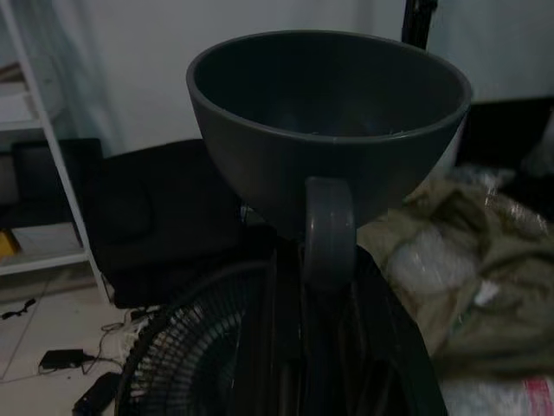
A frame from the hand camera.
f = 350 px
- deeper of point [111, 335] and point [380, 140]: Point [111, 335].
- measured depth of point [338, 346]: 78 millimetres.
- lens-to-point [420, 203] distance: 798 millimetres.
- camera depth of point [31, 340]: 1032 millimetres.
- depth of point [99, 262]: 1022 millimetres.
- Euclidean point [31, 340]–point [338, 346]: 1265 millimetres.
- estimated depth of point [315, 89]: 167 millimetres.
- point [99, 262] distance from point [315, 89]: 1035 millimetres.
